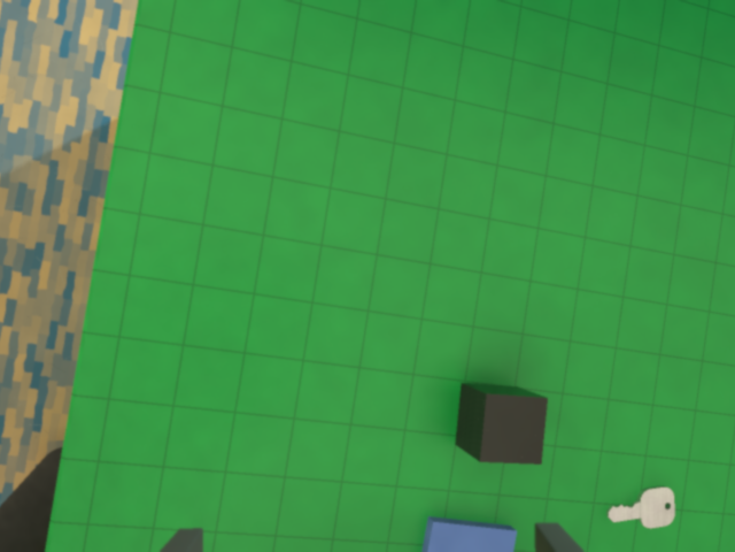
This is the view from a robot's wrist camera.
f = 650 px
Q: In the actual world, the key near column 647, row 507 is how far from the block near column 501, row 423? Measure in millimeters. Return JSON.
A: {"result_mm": 119}
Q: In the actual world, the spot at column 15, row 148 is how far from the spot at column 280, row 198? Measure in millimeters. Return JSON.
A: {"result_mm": 811}
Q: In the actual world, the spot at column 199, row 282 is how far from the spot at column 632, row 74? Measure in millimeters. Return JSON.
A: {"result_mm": 256}
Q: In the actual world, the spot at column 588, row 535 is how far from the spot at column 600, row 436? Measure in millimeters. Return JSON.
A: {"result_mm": 53}
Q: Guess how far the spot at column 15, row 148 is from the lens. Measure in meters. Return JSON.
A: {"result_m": 0.949}
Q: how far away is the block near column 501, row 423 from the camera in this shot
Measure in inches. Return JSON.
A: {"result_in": 11.9}
